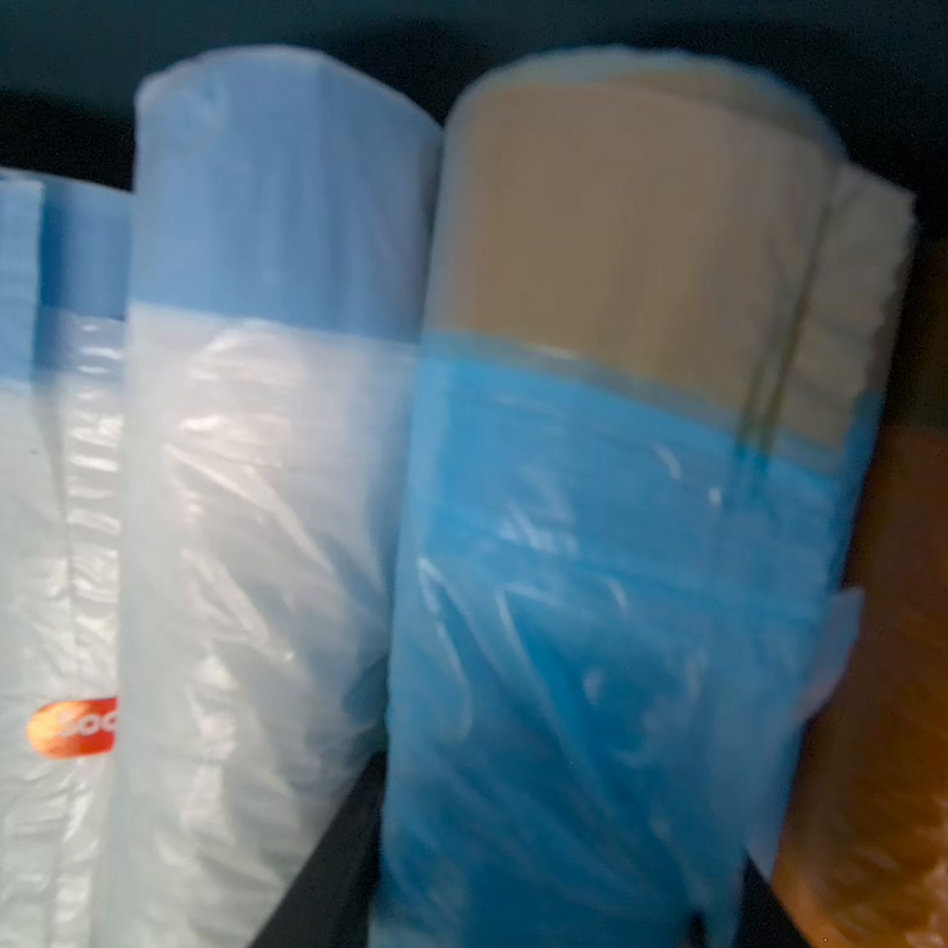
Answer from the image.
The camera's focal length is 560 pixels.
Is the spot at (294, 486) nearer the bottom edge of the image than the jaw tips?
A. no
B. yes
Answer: A
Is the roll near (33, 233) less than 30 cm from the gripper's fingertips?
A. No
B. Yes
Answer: B
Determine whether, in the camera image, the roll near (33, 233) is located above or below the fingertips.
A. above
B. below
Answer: A
